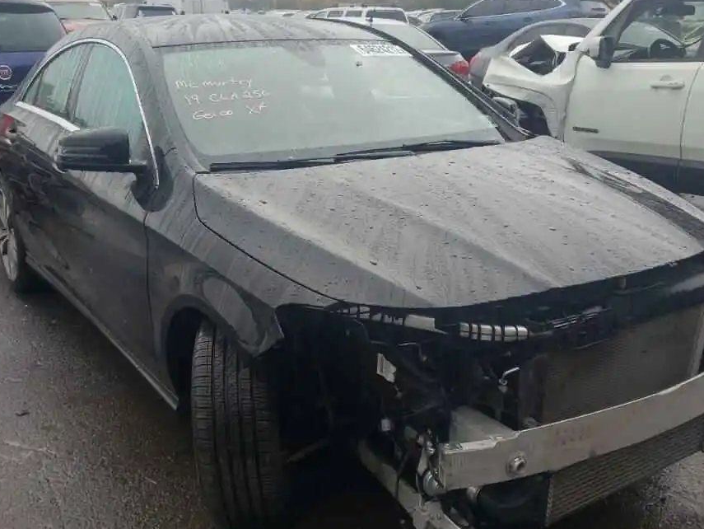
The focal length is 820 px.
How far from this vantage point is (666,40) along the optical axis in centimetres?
632

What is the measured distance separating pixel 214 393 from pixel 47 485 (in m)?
1.10

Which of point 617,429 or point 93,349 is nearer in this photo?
point 617,429

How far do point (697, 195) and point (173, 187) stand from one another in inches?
182

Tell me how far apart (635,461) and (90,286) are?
251cm

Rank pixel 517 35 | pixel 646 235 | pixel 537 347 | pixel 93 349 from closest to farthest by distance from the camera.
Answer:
1. pixel 537 347
2. pixel 646 235
3. pixel 93 349
4. pixel 517 35

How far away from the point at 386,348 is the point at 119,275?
5.13 ft

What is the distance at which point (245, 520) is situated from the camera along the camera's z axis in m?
2.78

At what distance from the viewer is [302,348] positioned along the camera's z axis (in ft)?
8.43

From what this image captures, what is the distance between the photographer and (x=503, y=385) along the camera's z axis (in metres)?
2.35

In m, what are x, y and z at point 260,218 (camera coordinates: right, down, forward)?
(-0.30, -0.15, 2.70)

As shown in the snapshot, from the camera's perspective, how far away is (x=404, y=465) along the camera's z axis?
2.46 m

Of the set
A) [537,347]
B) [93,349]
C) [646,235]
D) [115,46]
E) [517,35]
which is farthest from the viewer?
[517,35]

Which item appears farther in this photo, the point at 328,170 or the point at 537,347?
the point at 328,170

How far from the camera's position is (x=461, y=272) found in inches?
94.7

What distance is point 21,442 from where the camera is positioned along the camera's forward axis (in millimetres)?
3618

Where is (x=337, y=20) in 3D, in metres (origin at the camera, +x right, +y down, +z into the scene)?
(-0.08, -1.40, 4.78)

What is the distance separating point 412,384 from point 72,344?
9.68ft

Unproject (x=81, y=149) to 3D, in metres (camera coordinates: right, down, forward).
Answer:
(-1.00, -0.42, 3.07)

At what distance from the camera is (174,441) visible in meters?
3.60

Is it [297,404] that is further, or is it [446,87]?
[446,87]

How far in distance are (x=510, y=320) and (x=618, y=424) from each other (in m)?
0.46

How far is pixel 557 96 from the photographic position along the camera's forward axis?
23.3 ft
